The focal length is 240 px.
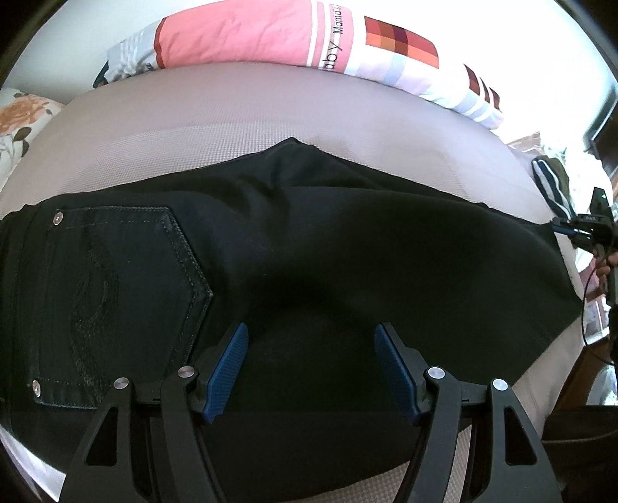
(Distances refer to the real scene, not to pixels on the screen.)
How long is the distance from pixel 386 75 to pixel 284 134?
0.333 meters

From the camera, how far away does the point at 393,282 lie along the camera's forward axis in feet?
0.481

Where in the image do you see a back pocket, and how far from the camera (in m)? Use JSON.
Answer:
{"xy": [128, 279], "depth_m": 0.112}

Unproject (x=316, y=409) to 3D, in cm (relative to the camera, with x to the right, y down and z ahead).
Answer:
(0.4, 7.5, 10.4)

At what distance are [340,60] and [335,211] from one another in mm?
379

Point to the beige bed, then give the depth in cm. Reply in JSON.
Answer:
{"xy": [232, 116], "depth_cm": 21.6}

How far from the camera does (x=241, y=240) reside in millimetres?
138

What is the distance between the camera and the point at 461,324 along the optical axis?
0.468ft

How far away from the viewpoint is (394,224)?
0.158m

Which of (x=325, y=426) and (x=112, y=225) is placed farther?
(x=112, y=225)

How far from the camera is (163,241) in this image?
0.127 metres

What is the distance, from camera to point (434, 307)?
0.145m

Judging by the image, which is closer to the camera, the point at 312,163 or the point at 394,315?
the point at 394,315

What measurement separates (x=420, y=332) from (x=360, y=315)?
4.4cm

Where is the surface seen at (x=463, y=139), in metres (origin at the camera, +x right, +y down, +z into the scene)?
(0.301, -0.240, 0.346)

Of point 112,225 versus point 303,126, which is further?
point 303,126

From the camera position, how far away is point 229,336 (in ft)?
0.317

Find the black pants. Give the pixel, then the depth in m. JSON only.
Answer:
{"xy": [348, 252], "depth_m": 0.147}

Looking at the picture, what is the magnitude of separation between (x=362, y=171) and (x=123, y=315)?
20.9 cm

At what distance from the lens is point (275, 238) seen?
0.143m
